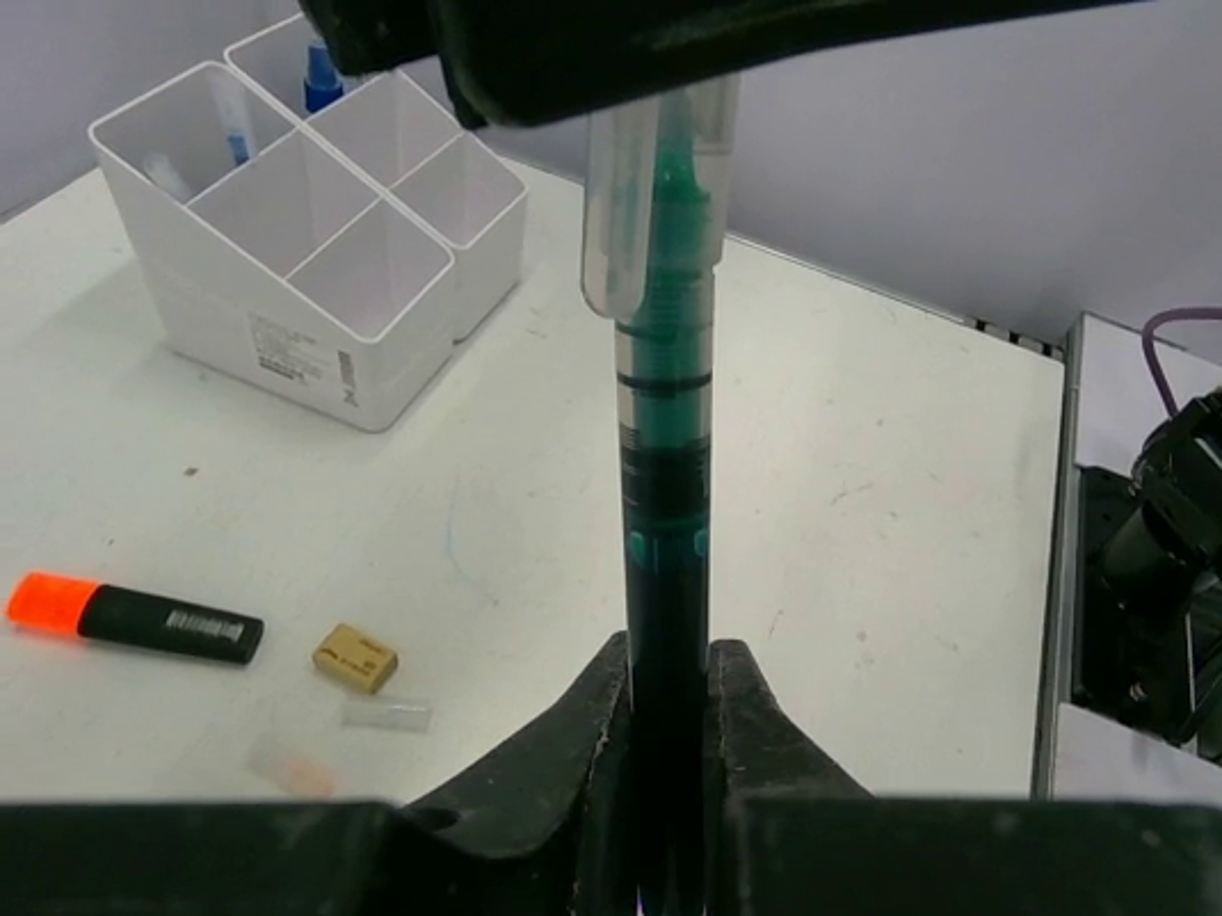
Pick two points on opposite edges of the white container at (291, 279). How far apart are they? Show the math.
Actual size ~ 14.5 cm
Opposite edges: (180, 350), (339, 159)
Size in the image = sqrt((339 - 180)**2 + (350 - 159)**2) = 249 px
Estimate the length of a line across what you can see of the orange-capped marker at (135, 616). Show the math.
Actual size ~ 2.5 cm
Opposite edges: (130, 646), (140, 592)
Size in the image = sqrt((140 - 130)**2 + (646 - 592)**2) = 55 px
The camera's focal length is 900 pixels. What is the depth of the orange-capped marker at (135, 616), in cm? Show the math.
Depth = focal length * actual size / size in the image = 900 * 2.5 / 55 = 40.9 cm
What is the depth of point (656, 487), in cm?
9.6
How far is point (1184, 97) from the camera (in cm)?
61.7
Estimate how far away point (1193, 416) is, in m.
0.468
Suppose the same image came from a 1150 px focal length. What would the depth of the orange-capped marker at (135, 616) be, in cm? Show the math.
Depth = focal length * actual size / size in the image = 1150 * 2.5 / 55 = 52.3 cm
